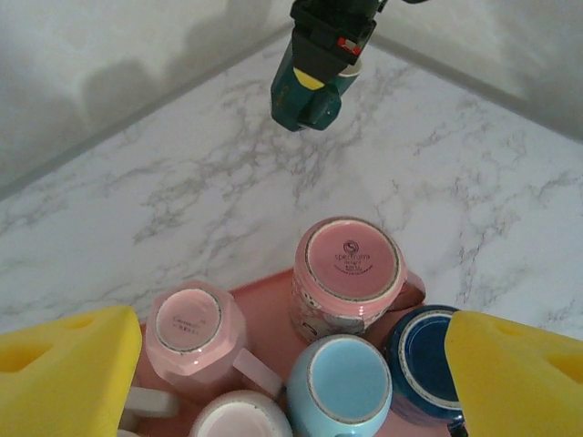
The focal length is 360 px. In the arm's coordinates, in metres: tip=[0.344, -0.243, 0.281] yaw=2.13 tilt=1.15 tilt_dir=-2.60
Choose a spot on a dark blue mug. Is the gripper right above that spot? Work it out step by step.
Dark blue mug: at (425, 401)
Going straight down, the gripper lands at: (282, 416)
Offset right in the image ~ 0.102 m
Offset up in the image ~ 0.012 m
Image right, in the arm's axes = (cos(yaw), sin(yaw)) = (cos(2.13), sin(2.13)) = (-0.531, 0.848)
Image up, in the arm's axes = (-sin(yaw), cos(yaw)) = (-0.848, -0.531)
Move = offset right * image right + offset up * image up = 0.102 * (-0.531, 0.848) + 0.012 * (-0.848, -0.531) = (-0.064, 0.080) m
New position = tip + move = (0.344, -0.243) + (-0.064, 0.080) = (0.280, -0.163) m
Length of the move = sqrt((-0.064)**2 + 0.080**2) = 0.102 m
Lined up (within 0.02 m)? 0.102 >= 0.02, so no
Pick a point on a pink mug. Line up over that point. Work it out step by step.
Pink mug: at (197, 343)
Going straight down, the gripper lands at: (282, 416)
Offset right in the image ~ -0.059 m
Offset up in the image ~ 0.039 m
Image right, in the arm's axes = (cos(yaw), sin(yaw)) = (cos(2.13), sin(2.13)) = (-0.531, 0.848)
Image up, in the arm's axes = (-sin(yaw), cos(yaw)) = (-0.848, -0.531)
Move = offset right * image right + offset up * image up = -0.059 * (-0.531, 0.848) + 0.039 * (-0.848, -0.531) = (-0.002, -0.071) m
New position = tip + move = (0.344, -0.243) + (-0.002, -0.071) = (0.342, -0.314) m
Length of the move = sqrt((-0.002)**2 + (-0.071)**2) = 0.071 m
Lined up to begin with (within 0.02 m)? 0.071 >= 0.02, so no
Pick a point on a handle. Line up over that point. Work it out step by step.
Handle: at (246, 363)
Going straight down, the gripper lands at: (282, 416)
Offset right in the image ~ -0.027 m
Offset up in the image ~ 0.036 m
Image right, in the arm's axes = (cos(yaw), sin(yaw)) = (cos(2.13), sin(2.13)) = (-0.531, 0.848)
Image up, in the arm's axes = (-sin(yaw), cos(yaw)) = (-0.848, -0.531)
Move = offset right * image right + offset up * image up = -0.027 * (-0.531, 0.848) + 0.036 * (-0.848, -0.531) = (-0.016, -0.042) m
New position = tip + move = (0.344, -0.243) + (-0.016, -0.042) = (0.328, -0.285) m
Length of the move = sqrt((-0.016)**2 + (-0.042)**2) = 0.045 m
Lined up to begin with (within 0.02 m)? 0.045 >= 0.02, so no
